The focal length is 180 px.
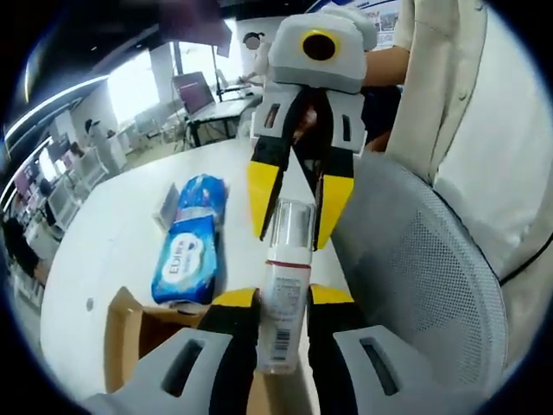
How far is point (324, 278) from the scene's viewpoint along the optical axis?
269mm

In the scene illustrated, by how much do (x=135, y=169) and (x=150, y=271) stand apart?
2.260 ft

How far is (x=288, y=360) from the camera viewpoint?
0.280ft

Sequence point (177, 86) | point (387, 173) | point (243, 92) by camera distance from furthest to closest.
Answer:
point (243, 92) → point (177, 86) → point (387, 173)

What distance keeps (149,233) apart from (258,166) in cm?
42.0

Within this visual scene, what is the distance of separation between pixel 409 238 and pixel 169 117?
2.518 m

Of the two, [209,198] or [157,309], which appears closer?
[157,309]

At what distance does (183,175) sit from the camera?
0.546 metres

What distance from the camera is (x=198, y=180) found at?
394 mm

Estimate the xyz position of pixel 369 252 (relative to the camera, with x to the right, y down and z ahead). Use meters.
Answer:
(0.138, 0.075, 0.263)

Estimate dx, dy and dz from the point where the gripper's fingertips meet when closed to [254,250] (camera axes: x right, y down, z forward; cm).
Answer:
(-5.0, 3.0, 19.7)

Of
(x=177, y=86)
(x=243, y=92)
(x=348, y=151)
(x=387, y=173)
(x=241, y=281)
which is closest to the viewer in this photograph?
(x=348, y=151)

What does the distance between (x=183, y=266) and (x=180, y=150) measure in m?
2.573

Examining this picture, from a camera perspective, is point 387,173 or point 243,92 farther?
point 243,92

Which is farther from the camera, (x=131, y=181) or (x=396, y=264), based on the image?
(x=131, y=181)

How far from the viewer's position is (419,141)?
0.189 m

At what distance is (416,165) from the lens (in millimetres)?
203

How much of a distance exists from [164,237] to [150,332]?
25.4 cm

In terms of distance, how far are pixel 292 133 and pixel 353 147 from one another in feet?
0.155

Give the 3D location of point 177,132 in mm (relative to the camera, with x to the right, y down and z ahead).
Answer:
(-1453, -1006, 2062)

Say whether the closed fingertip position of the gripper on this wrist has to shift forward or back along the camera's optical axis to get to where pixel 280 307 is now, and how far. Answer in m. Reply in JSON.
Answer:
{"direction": "back", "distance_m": 0.034}

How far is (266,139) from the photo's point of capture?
0.120 metres

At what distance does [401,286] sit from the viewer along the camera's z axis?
7.82 inches

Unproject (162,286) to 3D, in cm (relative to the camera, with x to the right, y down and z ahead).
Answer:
(-19.4, 13.0, 22.6)

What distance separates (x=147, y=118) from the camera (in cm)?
306.7

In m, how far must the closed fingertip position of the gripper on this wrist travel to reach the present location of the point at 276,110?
0.124

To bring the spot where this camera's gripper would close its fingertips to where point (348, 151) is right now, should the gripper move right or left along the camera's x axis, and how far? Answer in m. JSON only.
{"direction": "right", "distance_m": 0.048}
